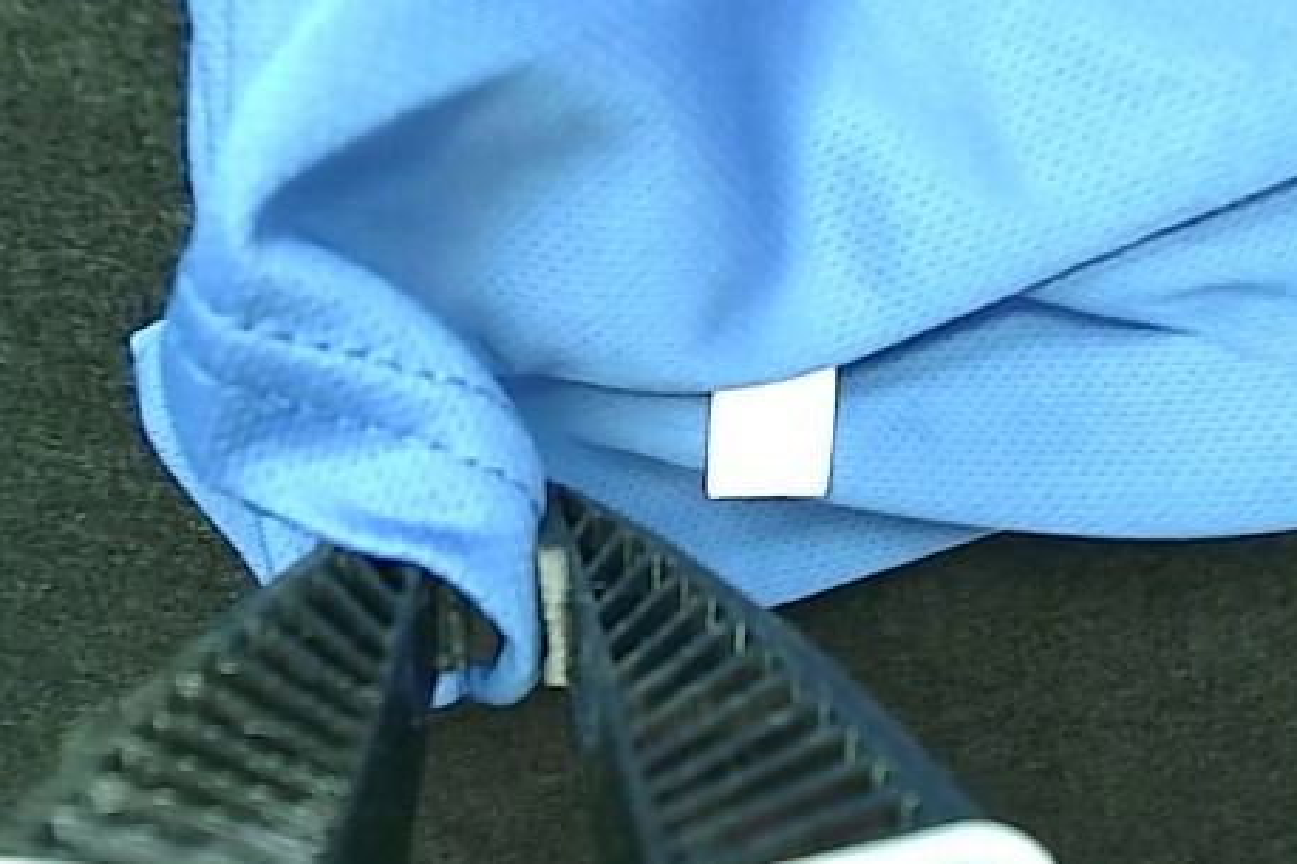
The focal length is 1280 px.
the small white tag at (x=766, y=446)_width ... 15 millimetres
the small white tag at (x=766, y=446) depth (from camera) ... 152 millimetres
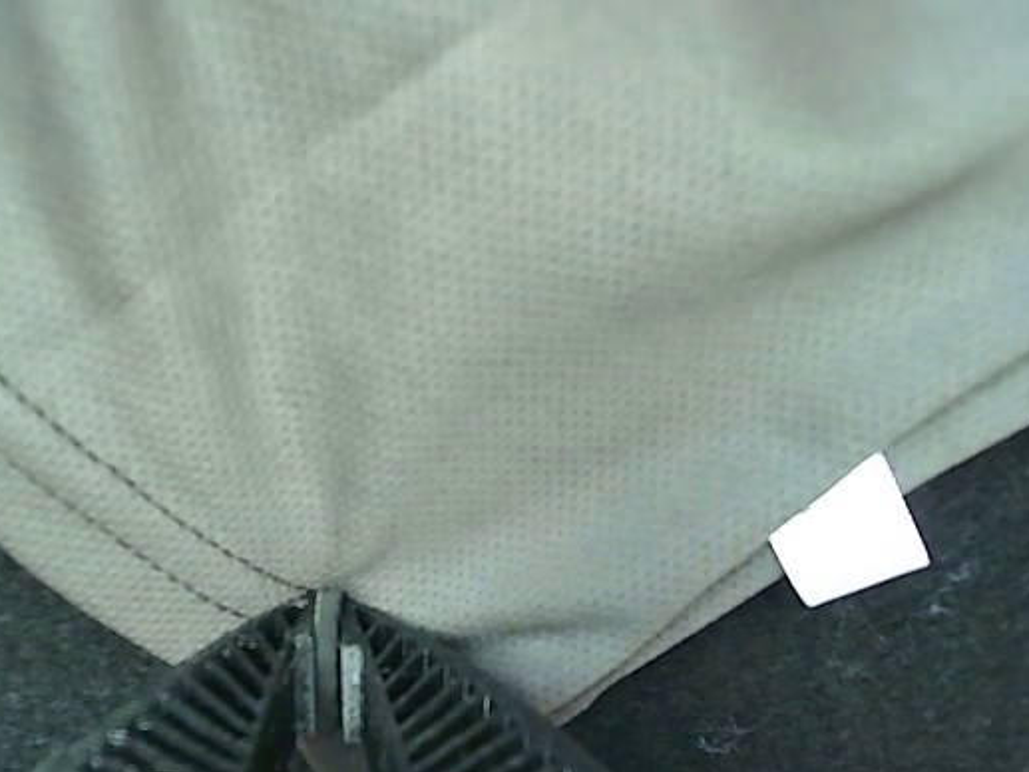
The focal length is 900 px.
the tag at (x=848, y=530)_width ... 21 millimetres
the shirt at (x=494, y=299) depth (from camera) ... 134 millimetres
